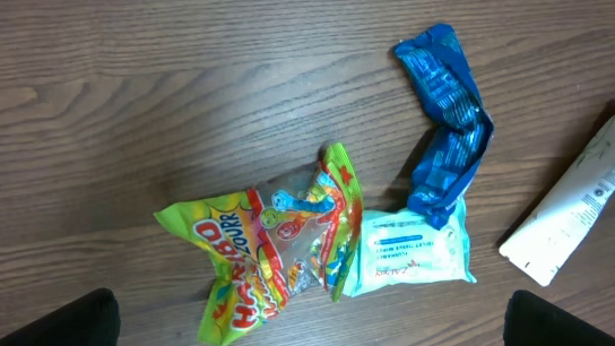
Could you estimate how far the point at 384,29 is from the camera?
0.337 m

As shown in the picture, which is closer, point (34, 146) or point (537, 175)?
point (34, 146)

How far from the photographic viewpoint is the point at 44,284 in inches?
11.97

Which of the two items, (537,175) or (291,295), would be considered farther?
(537,175)

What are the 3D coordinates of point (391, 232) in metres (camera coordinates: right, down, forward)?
(0.075, 0.053, 0.327)

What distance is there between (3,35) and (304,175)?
260 mm

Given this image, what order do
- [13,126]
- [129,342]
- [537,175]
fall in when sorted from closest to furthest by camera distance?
[13,126]
[129,342]
[537,175]

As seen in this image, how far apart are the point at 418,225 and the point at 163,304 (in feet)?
0.792

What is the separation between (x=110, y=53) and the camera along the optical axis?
0.296m

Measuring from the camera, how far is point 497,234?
384mm

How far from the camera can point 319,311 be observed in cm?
35.4

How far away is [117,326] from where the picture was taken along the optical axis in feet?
0.316

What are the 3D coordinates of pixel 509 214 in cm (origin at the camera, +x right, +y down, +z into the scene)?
(21.3, 4.4, 38.4)

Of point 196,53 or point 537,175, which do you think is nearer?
point 196,53

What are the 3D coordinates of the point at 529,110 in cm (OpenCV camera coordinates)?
(22.8, -6.4, 37.5)

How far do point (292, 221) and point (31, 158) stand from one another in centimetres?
21.6

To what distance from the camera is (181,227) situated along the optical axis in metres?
0.286

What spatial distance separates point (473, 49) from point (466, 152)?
0.107m

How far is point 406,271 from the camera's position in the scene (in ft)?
1.081

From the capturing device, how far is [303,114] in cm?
33.1

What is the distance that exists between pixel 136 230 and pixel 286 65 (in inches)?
7.61

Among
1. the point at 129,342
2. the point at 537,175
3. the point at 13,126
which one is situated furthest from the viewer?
the point at 537,175
